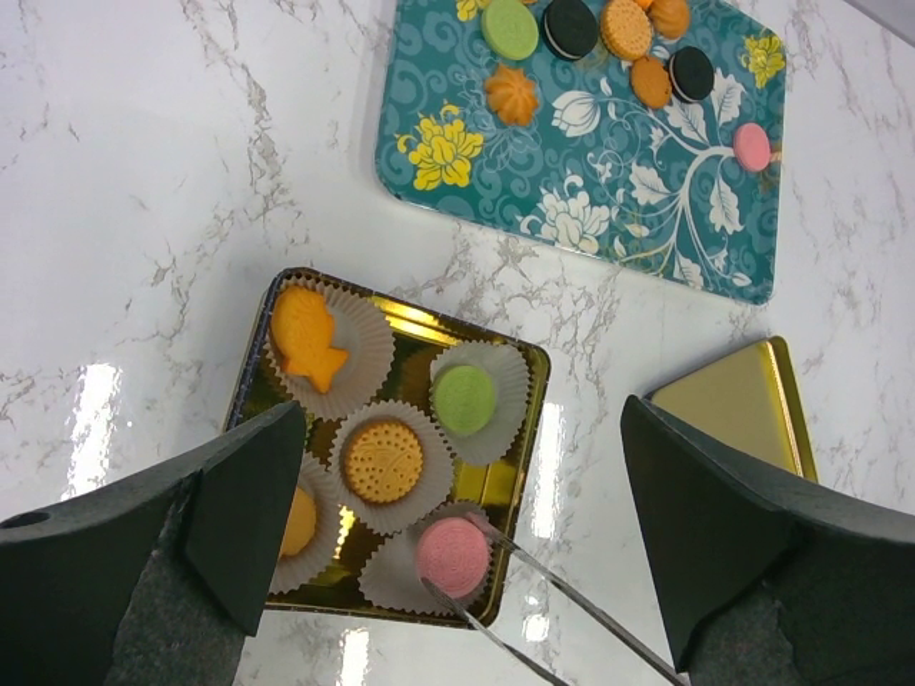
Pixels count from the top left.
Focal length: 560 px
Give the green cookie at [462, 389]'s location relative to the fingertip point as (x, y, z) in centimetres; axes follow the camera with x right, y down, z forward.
0.0, 1.0, 21.4
